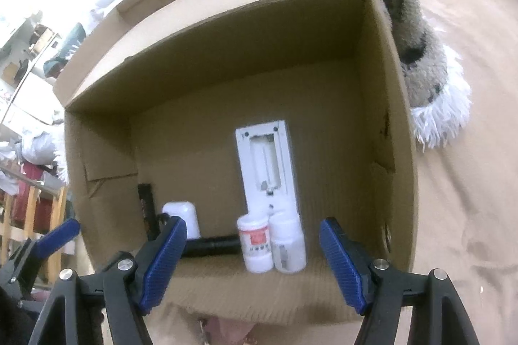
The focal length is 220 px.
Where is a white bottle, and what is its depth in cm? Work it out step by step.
Position in the image: (287, 237)
Endpoints: (271, 243), (304, 240)
Size in pixels = sqrt((304 - 271)^2 + (243 - 240)^2) = 33 px
Real size ≈ 2.4 cm
Distance from the camera = focal length * real size / size in pixels = 220 * 2.4 / 33 = 16.0 cm
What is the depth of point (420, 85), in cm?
14.9
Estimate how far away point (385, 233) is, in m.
0.13
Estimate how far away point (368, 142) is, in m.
0.16
